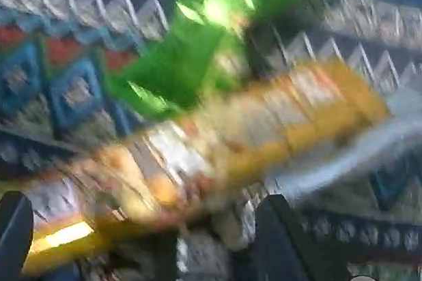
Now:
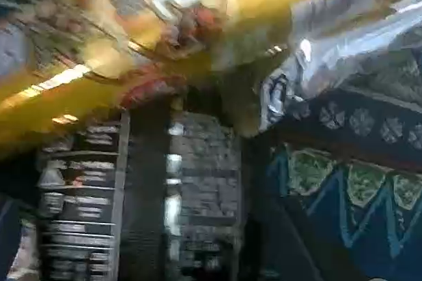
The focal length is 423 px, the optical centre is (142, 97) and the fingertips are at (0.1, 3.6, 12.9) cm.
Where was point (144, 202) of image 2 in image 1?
out of view
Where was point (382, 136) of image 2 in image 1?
[337, 238]
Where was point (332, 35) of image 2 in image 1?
[294, 178]
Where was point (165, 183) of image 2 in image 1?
out of view
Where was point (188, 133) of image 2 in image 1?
[190, 248]
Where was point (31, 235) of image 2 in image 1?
out of view
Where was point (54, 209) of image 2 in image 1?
out of view
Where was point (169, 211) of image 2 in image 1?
out of view
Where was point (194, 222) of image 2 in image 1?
out of view
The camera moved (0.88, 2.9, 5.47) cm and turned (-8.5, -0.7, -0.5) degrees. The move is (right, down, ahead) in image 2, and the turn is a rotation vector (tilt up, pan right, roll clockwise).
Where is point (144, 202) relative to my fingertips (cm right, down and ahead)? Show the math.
In image 1: out of view, so can't triangulate
Estimated depth ≈ 11.8 cm
Right of the camera = (x - centre x) × depth / focal length = (144 - 142) × 11.8 / 423 = 0.1 cm
Down from the camera = (y - centre y) × depth / focal length = (202 - 97) × 11.8 / 423 = 2.9 cm
From the fingertips = (right, down, depth) - fingertips = (0.1, 2.9, 11.8) - (0.1, 3.6, 12.9) = (0.0, -0.7, -1.1) cm
Would the fingertips close on that exact spot? yes
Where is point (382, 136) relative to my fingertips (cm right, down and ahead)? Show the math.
In image 1: (337, 238)
Lens distortion: significant, but it mostly cancels in the depth
Corrected for the turn = (337, 238) rotated by (8.5, 0.7, 0.5) degrees = (335, 173)
Parallax in x = 335 - 382 = -47 px
Pixels from centre = 335 - 142 = 193 px
Depth = (focal length × move right - pixels from centre × move ahead) / parallax = (423 × 0.88 - 193 × 5.47) / (-47) = (372.24 - 1055.71) / (-47) = -683.47 / (-47) = 14.5 cm
Right of the camera ≈ 9.3 cm
Down from the camera ≈ 1.6 cm
From the fingertips = (right, down, depth) - fingertips = (9.3, 1.6, 14.5) - (0.1, 3.6, 12.9) = (9.2, -2.0, 1.6) cm
Would the fingertips close on that exact spot? no
